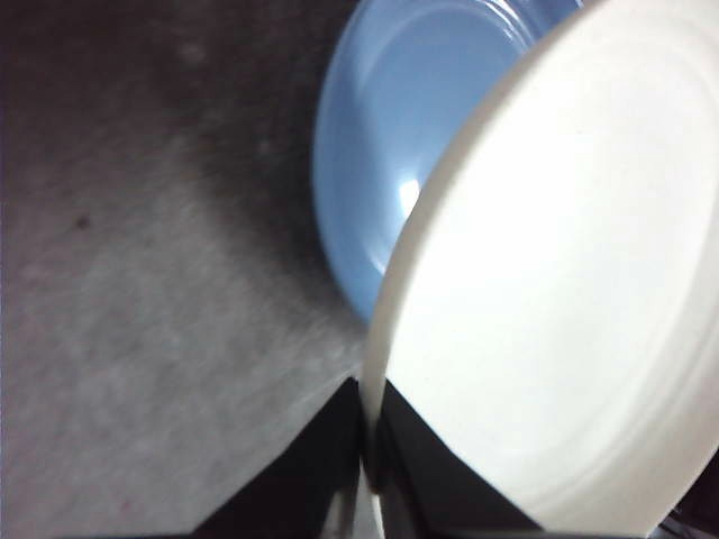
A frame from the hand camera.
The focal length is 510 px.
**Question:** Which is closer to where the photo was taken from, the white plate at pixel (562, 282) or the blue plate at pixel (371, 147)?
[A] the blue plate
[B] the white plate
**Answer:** B

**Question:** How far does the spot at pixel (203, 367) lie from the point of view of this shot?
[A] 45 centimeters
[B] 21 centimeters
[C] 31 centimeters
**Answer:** B

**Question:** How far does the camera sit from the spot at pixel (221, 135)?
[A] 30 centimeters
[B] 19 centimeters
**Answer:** B

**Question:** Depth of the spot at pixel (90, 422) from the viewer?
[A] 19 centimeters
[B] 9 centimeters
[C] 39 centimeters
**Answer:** A

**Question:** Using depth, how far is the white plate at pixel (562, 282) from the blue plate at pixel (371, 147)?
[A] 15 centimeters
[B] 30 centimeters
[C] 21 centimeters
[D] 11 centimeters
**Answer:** D

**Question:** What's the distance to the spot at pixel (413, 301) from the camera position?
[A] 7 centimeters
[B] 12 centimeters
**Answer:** B

